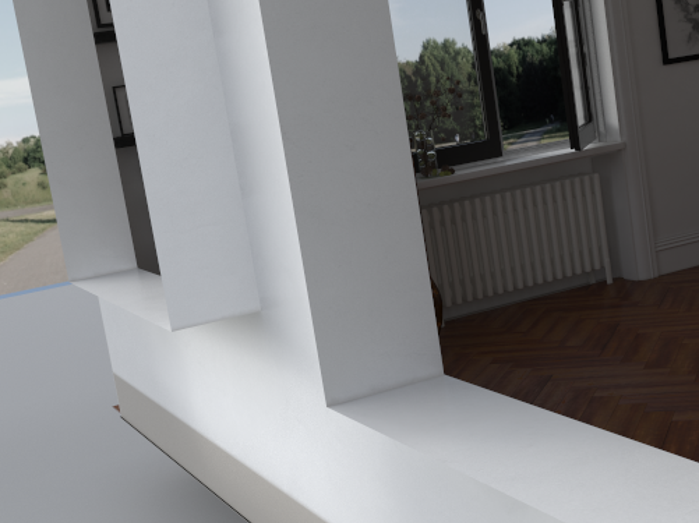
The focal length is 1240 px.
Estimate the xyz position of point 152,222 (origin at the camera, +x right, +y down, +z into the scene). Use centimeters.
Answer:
(-60, -12, 388)

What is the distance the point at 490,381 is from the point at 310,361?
250 cm

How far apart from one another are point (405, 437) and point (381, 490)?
987 mm

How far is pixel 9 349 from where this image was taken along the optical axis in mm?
11245

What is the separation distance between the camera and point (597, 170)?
8.05 metres

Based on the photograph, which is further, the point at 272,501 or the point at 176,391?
the point at 176,391

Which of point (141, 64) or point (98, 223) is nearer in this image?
point (141, 64)

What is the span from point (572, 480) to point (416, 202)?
3.07 feet

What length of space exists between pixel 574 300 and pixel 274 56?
5206 mm

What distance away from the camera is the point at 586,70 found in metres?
7.81

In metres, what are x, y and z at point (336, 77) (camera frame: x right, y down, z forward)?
(-0.03, -0.40, 2.71)

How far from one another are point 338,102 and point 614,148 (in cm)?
524

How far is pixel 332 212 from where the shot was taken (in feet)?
8.95

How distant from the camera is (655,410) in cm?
516

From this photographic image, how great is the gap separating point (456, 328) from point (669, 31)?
237 centimetres

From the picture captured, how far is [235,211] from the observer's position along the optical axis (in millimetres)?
3979

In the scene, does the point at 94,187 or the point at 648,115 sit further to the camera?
the point at 648,115

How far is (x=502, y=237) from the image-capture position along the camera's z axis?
756 centimetres

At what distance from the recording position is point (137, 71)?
382 cm

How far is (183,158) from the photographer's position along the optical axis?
12.8 ft

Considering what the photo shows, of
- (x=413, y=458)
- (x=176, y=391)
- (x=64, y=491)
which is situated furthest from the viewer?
(x=64, y=491)

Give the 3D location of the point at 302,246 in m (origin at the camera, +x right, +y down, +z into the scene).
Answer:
(-0.10, -0.03, 2.71)

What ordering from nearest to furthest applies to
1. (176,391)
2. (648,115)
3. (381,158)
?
(381,158) < (176,391) < (648,115)
